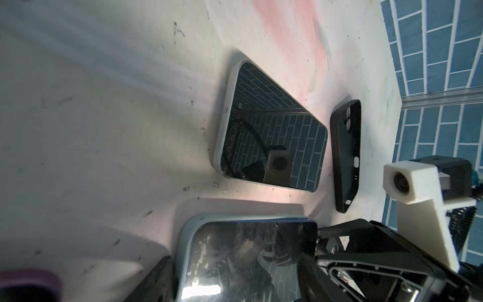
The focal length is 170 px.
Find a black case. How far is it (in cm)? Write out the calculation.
Pixel: (346, 140)
Endpoints: (344, 212), (345, 103)
Size in the image = sqrt((345 - 344)**2 + (212 - 103)**2) = 109 px
True size ~ 15.5 cm
Distance = focal length * true size / size in the image = 170 * 15.5 / 109 = 24.2 cm
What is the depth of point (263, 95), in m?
0.119
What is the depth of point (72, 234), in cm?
6.9
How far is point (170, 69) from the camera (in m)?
0.087
